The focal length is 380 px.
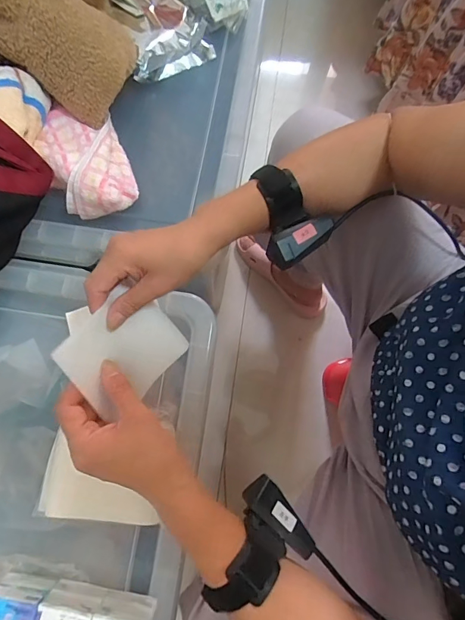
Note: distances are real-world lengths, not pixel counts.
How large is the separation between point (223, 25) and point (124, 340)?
1.638 ft

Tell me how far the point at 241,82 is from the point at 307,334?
1.685 ft

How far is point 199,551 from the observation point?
0.302 metres

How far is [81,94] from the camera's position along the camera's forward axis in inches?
18.19

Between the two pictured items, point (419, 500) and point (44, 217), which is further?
point (44, 217)

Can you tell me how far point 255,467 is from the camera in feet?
2.678

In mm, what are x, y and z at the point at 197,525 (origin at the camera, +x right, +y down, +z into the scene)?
(-27, 166, 306)

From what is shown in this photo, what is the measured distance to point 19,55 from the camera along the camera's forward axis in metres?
0.453

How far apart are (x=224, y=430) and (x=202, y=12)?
2.450 ft

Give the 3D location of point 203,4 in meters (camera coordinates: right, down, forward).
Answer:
(-0.041, -0.436, 0.529)

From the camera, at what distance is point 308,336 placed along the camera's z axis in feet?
2.819

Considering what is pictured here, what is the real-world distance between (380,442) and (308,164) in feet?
0.941

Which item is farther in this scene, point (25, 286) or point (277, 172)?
point (25, 286)

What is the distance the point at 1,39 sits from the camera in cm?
44.4

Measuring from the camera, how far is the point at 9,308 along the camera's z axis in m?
0.483

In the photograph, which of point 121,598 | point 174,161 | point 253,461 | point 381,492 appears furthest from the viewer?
point 253,461

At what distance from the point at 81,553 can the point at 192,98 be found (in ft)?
2.203

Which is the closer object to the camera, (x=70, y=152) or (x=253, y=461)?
(x=70, y=152)

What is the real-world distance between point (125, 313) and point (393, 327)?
31.6cm

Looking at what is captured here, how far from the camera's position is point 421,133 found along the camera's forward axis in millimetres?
332

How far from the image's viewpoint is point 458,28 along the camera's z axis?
22.85 inches

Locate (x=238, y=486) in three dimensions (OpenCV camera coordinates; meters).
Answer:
(0.012, 0.355, 0.796)

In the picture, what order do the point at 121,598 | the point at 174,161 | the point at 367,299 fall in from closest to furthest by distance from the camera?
the point at 121,598, the point at 367,299, the point at 174,161
